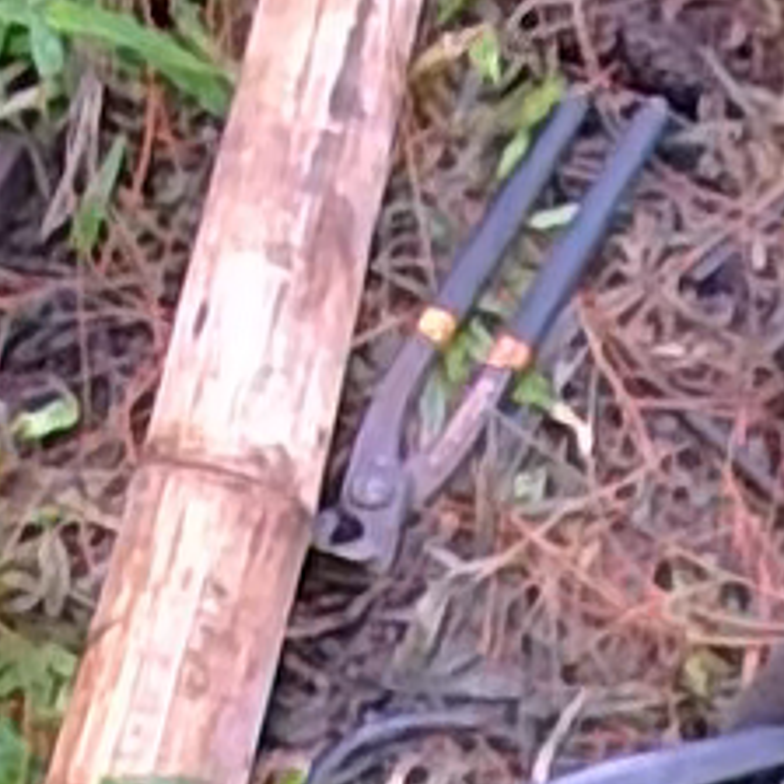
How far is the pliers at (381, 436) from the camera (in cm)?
66.1
